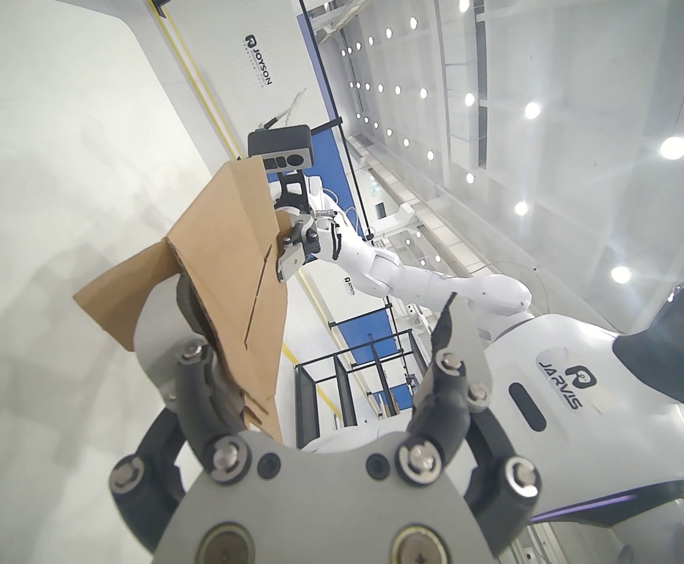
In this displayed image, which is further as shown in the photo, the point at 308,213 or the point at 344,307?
the point at 344,307

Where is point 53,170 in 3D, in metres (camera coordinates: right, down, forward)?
(-0.242, -0.103, 0.206)

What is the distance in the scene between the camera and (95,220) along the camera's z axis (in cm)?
23.8

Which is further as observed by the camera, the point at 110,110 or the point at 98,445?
the point at 110,110

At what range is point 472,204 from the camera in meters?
5.005

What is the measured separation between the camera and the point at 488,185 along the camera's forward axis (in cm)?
447.2

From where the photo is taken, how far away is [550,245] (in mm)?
3710

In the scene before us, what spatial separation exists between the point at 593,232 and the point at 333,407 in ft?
12.959

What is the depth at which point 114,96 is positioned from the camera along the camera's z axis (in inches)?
12.07

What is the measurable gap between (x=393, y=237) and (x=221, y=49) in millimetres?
5066

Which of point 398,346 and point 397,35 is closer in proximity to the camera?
point 398,346

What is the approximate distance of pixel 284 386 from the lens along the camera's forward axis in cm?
201.7

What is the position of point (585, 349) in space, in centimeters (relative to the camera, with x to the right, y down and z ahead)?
(37.1, 9.0, 34.4)

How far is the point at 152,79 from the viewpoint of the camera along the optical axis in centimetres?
40.7

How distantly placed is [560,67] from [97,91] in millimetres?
4450

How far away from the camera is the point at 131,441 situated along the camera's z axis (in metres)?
0.204

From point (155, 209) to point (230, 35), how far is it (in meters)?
2.717
